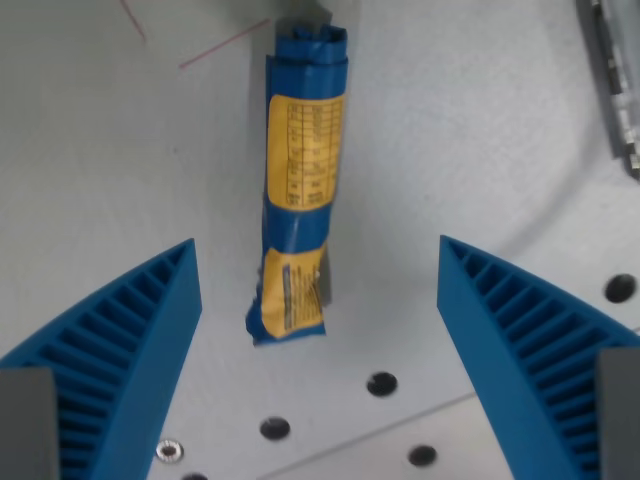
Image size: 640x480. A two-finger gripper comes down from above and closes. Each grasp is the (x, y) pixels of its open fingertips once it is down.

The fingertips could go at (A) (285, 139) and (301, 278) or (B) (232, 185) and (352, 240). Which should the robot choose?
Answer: B

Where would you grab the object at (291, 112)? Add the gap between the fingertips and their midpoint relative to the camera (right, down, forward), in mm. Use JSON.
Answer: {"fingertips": [[241, 189], [353, 195]], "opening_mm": 54, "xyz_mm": [-12, -26, 292]}

